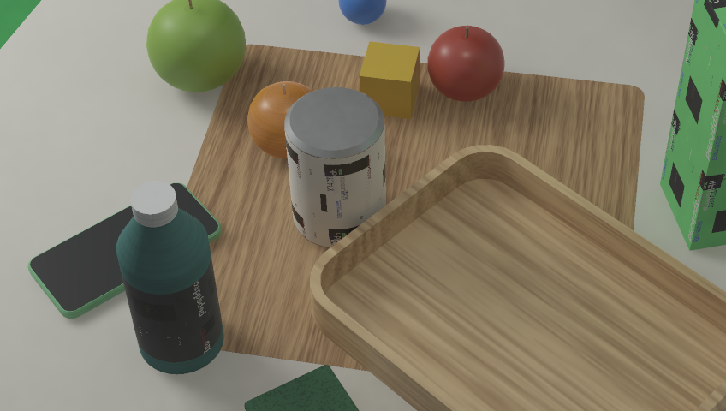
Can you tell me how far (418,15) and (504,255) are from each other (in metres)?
0.29

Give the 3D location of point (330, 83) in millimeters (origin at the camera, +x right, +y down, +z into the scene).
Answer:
(-28, -105, 1255)

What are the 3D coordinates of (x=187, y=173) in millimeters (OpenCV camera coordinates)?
(-144, -26, 1189)

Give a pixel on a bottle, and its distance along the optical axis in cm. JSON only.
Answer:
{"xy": [169, 282], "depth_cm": 97.8}

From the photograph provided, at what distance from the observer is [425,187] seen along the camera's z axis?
3.698 ft

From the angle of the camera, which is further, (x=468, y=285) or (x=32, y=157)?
(x=32, y=157)

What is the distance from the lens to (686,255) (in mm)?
1118

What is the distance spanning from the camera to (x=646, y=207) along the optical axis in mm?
1152

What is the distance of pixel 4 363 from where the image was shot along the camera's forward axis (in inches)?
42.00

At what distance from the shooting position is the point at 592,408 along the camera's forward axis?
40.30 inches

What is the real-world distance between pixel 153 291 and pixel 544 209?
334mm

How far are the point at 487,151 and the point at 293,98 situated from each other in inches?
6.31

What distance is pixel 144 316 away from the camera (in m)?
1.01

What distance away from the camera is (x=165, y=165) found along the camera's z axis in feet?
3.92

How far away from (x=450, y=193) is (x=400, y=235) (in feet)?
0.20

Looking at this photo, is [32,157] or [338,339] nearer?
[338,339]

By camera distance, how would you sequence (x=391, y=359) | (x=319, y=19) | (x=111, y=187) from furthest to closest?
1. (x=319, y=19)
2. (x=111, y=187)
3. (x=391, y=359)

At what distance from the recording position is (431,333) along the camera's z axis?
3.513 feet
